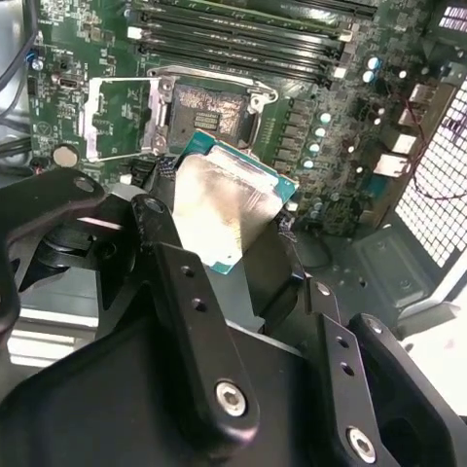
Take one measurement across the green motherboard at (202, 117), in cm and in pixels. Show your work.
True size ≈ 28.7 cm
Endpoints: (31, 117), (386, 117)
Size in the image = 386 − 31 = 355 px
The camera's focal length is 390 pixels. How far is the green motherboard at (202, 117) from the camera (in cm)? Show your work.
Distance from the camera = focal length × true size / size in the image = 390 × 28.7 / 355 = 31.5 cm
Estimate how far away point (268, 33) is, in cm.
27.5
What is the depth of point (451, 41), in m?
0.247
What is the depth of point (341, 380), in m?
0.079
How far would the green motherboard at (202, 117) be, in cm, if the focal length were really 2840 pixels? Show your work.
Distance from the camera = focal length × true size / size in the image = 2840 × 28.7 / 355 = 229.6 cm
